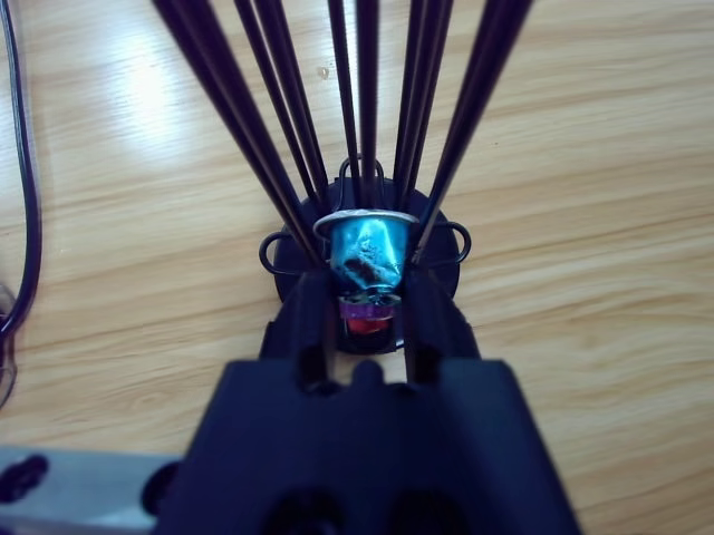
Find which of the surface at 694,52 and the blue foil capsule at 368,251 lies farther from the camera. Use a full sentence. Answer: Comparing the surface at 694,52 with the blue foil capsule at 368,251, the object at greater depth is the surface at 694,52.
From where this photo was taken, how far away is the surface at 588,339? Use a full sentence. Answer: The surface at 588,339 has a depth from the camera of 7.5 in.
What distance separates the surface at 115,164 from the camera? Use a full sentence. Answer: The distance from the camera to the surface at 115,164 is 8.7 in.
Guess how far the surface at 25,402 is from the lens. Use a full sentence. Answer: The surface at 25,402 has a depth from the camera of 7.3 in.
